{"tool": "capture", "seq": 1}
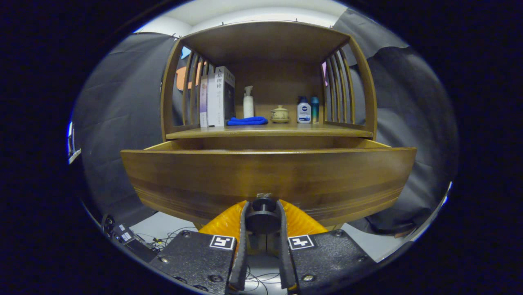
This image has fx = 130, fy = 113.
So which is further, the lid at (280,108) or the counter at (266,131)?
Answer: The more distant is the lid.
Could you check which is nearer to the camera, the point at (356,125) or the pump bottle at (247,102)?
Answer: The nearer one is the point at (356,125).
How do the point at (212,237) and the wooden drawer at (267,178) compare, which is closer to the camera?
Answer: The point at (212,237) is in front.
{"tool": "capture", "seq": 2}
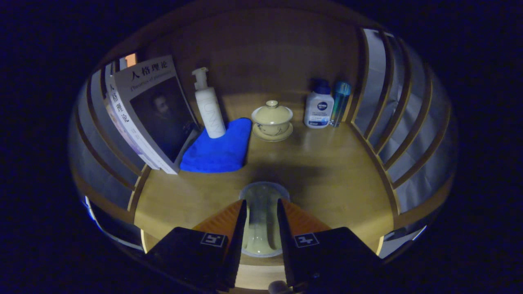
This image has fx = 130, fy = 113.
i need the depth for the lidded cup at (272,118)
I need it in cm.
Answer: 23.5 cm, roughly.
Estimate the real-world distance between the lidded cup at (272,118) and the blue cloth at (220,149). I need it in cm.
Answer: Roughly 11.8 cm in a straight line.
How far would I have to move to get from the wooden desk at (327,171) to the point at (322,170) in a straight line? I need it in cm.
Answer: Best guess: 1.0 cm.
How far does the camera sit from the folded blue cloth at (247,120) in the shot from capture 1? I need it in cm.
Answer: Its depth is about 45.6 cm.
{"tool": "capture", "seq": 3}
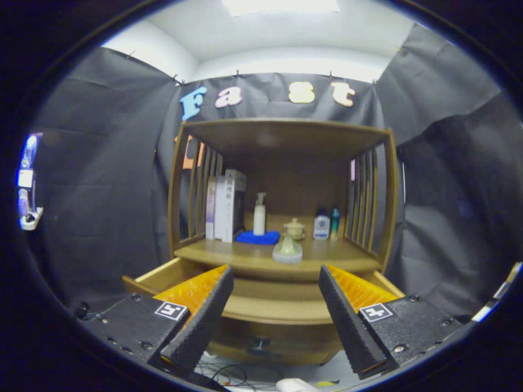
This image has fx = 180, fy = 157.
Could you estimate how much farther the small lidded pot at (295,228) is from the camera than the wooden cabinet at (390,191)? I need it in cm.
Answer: The small lidded pot at (295,228) is 28.5 cm farther back.
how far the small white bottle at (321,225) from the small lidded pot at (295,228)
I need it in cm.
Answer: It's about 11.4 cm.
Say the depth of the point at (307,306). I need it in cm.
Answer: It's about 33.1 cm away.
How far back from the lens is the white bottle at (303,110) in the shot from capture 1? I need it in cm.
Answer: About 54.0 cm.
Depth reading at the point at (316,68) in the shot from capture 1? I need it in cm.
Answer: Looks like 50.5 cm.
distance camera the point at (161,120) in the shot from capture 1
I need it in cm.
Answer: I'd estimate 25.4 cm.
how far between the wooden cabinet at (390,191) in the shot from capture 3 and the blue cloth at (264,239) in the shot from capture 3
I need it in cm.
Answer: Approximately 42.0 cm.
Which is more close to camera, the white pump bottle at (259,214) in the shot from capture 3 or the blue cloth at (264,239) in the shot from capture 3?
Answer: The nearer one is the blue cloth.
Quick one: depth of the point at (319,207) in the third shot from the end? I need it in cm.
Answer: 14.6 cm from the camera.
